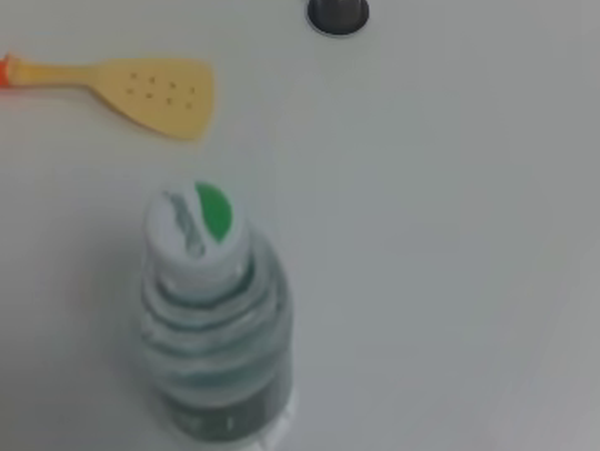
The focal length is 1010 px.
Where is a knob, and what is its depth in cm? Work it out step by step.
Pixel: (339, 2)
Edges: (308, 1), (366, 1)
Apparent size = 366 − 308 = 58 px
Real size ≈ 3.4 cm
Distance = focal length × real size ÷ apparent size = 1010 × 3.4 ÷ 58 = 59.2 cm
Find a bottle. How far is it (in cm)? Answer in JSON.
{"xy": [216, 323], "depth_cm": 33.5}
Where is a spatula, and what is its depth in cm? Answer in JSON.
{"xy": [55, 82], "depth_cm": 52.7}
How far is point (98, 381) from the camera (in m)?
0.459
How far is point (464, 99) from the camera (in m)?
0.553
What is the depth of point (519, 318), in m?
0.490
